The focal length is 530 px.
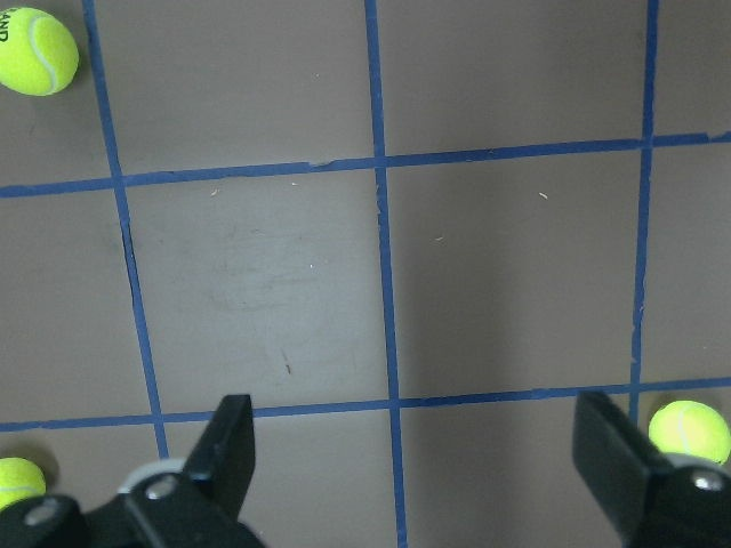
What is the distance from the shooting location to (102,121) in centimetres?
47.3

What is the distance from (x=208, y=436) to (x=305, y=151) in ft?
1.27

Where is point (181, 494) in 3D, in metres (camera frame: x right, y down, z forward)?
(-0.035, 0.041, 0.097)

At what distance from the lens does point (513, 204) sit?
0.49 meters

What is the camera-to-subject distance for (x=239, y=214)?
0.49m

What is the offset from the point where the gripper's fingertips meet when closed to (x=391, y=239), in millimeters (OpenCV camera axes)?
(4, -69, 338)

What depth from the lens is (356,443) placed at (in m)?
0.55

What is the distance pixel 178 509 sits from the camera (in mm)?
92

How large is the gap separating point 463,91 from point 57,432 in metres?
0.52

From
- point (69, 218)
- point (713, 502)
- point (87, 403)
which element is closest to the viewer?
point (713, 502)

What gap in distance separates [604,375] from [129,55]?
0.53 meters

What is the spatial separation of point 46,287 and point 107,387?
114 mm

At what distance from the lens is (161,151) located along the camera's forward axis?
479 mm

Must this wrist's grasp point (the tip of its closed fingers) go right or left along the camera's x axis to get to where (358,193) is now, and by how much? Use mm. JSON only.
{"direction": "left", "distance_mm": 27}

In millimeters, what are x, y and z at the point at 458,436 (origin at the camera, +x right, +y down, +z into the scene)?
(85, 168, 544)

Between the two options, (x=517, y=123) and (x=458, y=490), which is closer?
(x=517, y=123)

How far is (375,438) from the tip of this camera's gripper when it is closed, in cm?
40.7

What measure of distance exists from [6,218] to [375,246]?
34.3 centimetres

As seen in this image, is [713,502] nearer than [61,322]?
Yes

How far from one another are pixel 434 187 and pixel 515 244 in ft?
0.31

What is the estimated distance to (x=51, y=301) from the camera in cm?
51.1

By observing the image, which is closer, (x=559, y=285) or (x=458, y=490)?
(x=559, y=285)

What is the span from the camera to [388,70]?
463mm

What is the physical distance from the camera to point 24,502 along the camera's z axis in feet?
0.30

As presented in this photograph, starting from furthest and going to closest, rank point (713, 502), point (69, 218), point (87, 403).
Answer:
point (87, 403)
point (69, 218)
point (713, 502)

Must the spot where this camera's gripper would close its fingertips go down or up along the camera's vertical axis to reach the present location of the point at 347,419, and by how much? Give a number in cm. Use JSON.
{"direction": "down", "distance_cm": 11.0}

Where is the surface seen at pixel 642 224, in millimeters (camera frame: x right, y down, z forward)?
(248, -44, 494)
